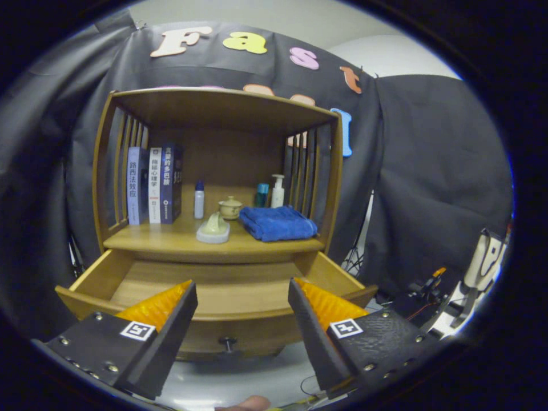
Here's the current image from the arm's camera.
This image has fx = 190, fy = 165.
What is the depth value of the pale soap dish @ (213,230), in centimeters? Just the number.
40.2

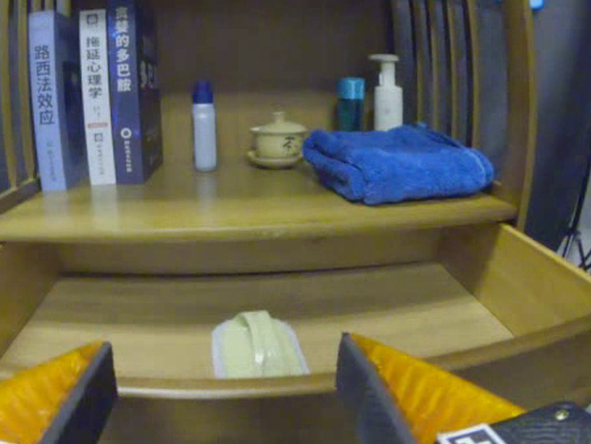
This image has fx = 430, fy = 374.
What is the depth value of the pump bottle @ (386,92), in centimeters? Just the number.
62.1

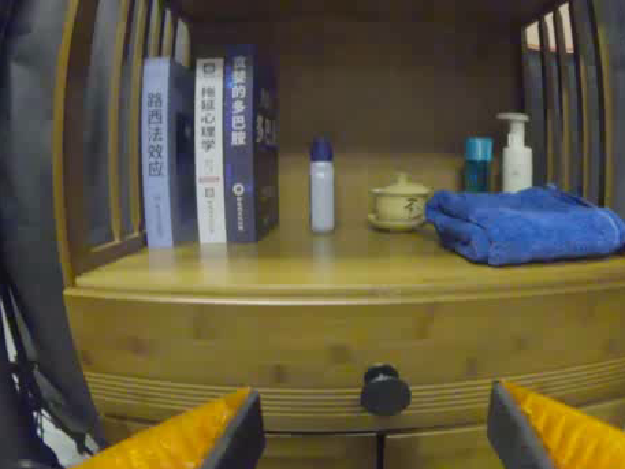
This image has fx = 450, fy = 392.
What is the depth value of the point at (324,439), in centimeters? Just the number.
35.8

